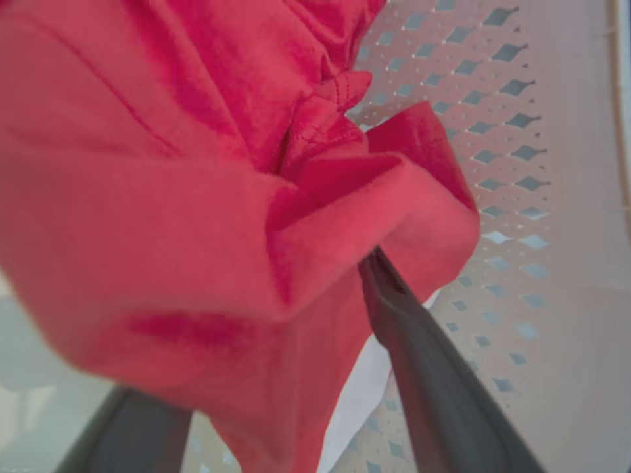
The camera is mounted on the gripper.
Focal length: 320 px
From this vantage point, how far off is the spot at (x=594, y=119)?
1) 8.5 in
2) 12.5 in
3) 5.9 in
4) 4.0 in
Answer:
4) 4.0 in
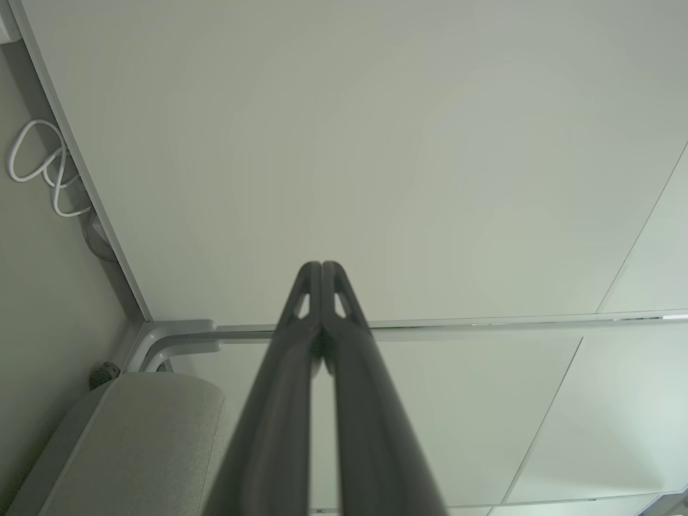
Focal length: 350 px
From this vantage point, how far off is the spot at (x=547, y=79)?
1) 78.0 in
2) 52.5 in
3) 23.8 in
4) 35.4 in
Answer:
3) 23.8 in
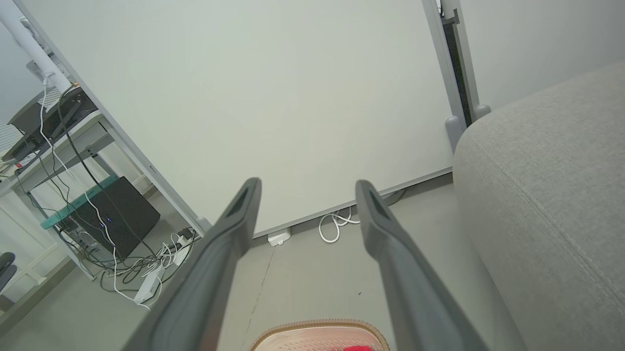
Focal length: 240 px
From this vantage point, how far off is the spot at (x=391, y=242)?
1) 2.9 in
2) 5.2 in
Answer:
1) 2.9 in
